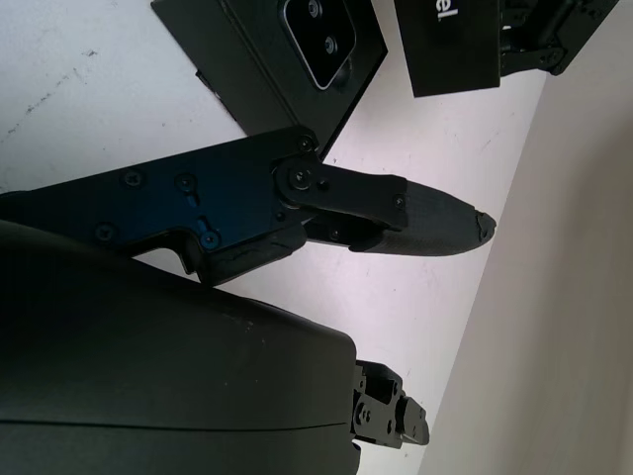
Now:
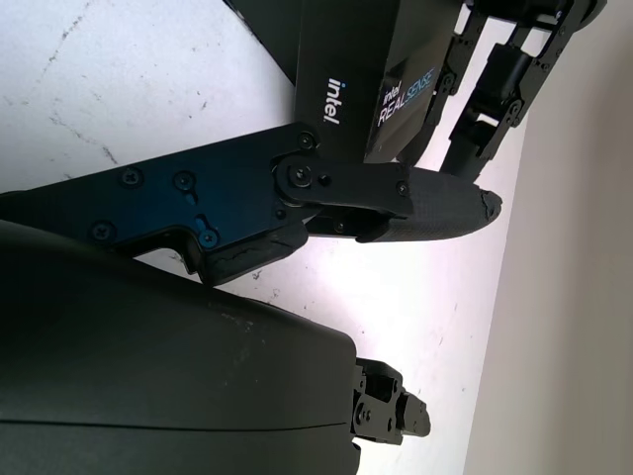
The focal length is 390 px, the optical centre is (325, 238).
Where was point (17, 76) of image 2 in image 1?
out of view
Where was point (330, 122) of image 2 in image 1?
hidden
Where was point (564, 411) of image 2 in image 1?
out of view
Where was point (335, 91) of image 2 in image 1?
hidden
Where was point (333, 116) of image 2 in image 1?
hidden
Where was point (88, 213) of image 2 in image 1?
on the gripper
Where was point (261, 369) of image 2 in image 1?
on the gripper
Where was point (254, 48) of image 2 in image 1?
[230, 126]
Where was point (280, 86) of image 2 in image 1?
hidden
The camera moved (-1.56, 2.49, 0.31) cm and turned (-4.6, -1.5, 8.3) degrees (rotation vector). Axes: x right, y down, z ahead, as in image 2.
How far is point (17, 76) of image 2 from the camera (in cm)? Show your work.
In image 1: out of view, so can't triangulate
Estimated depth: about 10.9 cm
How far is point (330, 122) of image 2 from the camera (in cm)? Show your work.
In image 1: hidden, so can't triangulate
Estimated depth: about 16.2 cm
